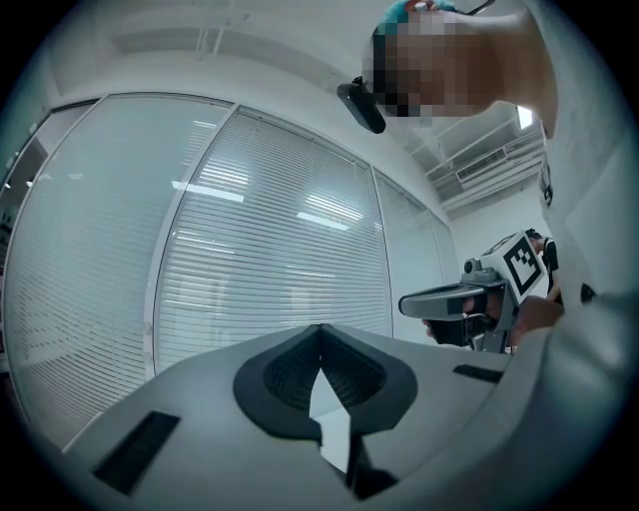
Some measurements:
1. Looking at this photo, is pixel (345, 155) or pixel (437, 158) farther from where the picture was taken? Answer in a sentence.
Between pixel (345, 155) and pixel (437, 158), the more distant from the lens is pixel (437, 158).
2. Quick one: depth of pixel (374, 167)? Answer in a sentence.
The distance between the camera and pixel (374, 167) comes out to 118.4 cm.
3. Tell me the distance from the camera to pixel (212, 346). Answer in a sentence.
In camera coordinates, pixel (212, 346) has a depth of 38.0 cm.
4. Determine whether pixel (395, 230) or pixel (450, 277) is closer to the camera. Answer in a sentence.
Between pixel (395, 230) and pixel (450, 277), the one that comes first in depth is pixel (395, 230).
